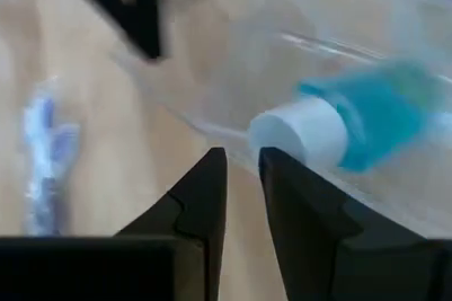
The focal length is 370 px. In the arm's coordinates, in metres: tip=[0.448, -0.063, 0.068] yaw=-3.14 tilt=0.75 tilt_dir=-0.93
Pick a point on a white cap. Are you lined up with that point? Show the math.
White cap: pixel (301, 134)
Going straight down, the gripper lands at: (310, 168)
Gap right in the picture: about 0.017 m, after correcting for the viewing angle (in raw pixels, the point is left of the landing spot)
Gap up in the picture: about 0.007 m
Picture right, in the arm's axes = (cos(yaw), sin(yaw)) = (cos(-3.14), sin(-3.14)) = (-1.000, -0.002)
Picture up, in the arm's axes = (-sin(yaw), cos(yaw)) = (0.002, -1.000)
Move = gap right * picture right + gap up * picture up = 0.017 * (-1.000, -0.002) + 0.007 * (0.002, -1.000) = (-0.017, -0.007) m
Target = tip + move = (0.448, -0.063) + (-0.017, -0.007) = (0.431, -0.070) m
Length of the move = sqrt((-0.017)^2 + (-0.007)^2) = 0.018 m
Lined up (within 0.02 m)? 0.018 < 0.02, so yes
